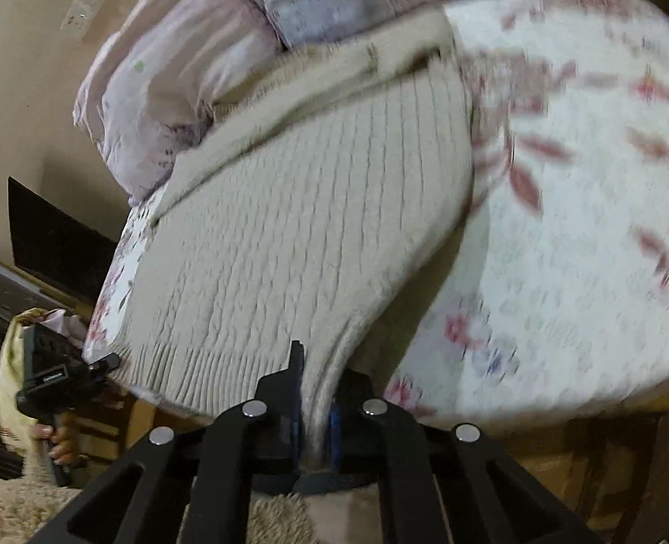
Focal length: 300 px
Input: Assess if the spot at (332, 190) is at a larger distance from the camera than the spot at (524, 167). (Y/N)
Output: Y.
Input: Which sits closer to the camera, the spot at (449, 284) or the spot at (133, 52), in this frame?
Output: The spot at (449, 284) is in front.
Input: Please compute the straight-line distance between the spot at (439, 391) and the spot at (449, 284).
Output: About 0.05 meters, straight-line.
Input: Tell me how far into the scene the spot at (439, 391) sits, measured from the camera.
Output: 0.12 meters from the camera.
Input: Compute the depth of the spot at (172, 248) in camera coordinates.
Output: Roughly 0.37 meters from the viewpoint.
Input: I want to know how far the spot at (66, 164) is from the camera.
Output: Roughly 0.70 meters.
Input: how far apart the spot at (133, 52) and the spot at (332, 190)
Output: Somewhere around 0.48 meters.
